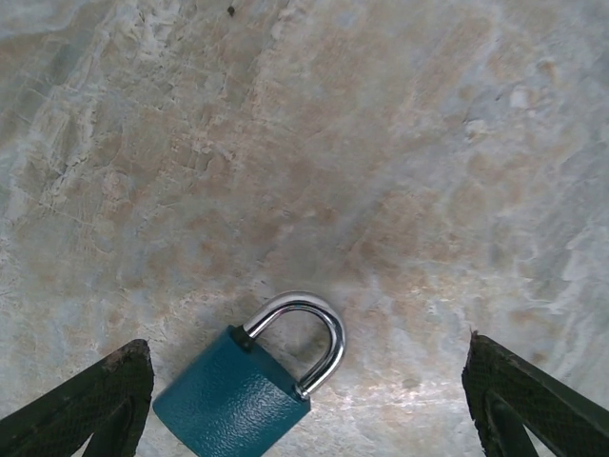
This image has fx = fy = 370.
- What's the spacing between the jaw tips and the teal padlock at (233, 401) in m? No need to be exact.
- 0.03 meters.
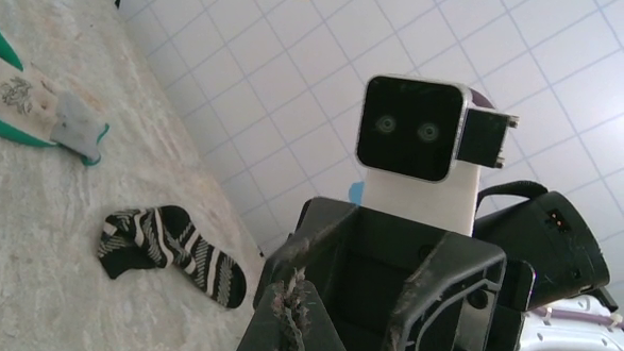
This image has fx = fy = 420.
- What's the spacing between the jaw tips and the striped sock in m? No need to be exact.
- 0.44 meters.
